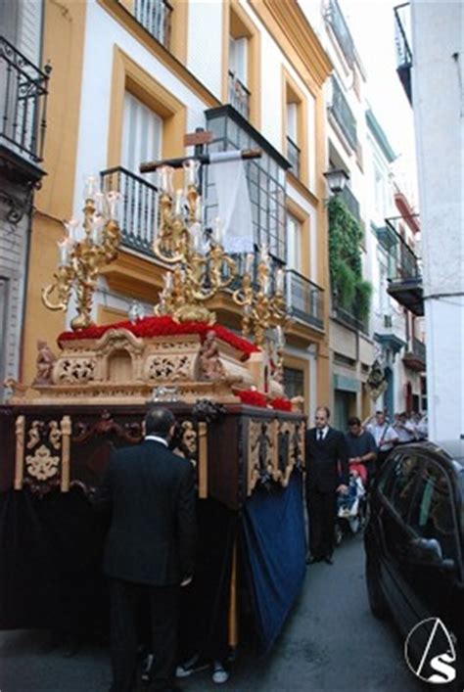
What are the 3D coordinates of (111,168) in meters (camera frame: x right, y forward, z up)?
(-1.77, 8.48, 2.60)

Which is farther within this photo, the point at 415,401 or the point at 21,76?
the point at 415,401

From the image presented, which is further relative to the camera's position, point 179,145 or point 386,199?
point 386,199

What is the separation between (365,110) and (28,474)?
22588 mm

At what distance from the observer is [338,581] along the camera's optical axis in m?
5.70

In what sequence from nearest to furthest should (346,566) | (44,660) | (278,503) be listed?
(44,660) < (278,503) < (346,566)

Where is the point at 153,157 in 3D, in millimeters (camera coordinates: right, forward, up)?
(-1376, 10109, 3299)

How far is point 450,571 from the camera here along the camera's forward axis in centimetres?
278

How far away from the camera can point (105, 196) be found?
484 centimetres

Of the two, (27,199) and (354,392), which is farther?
(354,392)

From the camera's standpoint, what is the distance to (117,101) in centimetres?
877

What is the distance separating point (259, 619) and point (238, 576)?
275 mm

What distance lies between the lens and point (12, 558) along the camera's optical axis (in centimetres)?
385

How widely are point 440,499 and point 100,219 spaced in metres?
3.26

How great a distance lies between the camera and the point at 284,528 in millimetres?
4738

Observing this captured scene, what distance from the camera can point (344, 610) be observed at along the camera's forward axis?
492cm

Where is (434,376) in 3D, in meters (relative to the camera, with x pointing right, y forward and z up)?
(2.86, 8.18, -0.43)

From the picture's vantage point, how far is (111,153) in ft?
28.3

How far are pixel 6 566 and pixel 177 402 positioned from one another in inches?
63.4

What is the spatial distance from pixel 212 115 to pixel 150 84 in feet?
5.66

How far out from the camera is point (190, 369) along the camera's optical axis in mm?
3846

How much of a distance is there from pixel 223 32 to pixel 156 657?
1205cm

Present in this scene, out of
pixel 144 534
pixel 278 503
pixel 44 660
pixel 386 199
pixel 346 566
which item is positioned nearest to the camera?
pixel 144 534
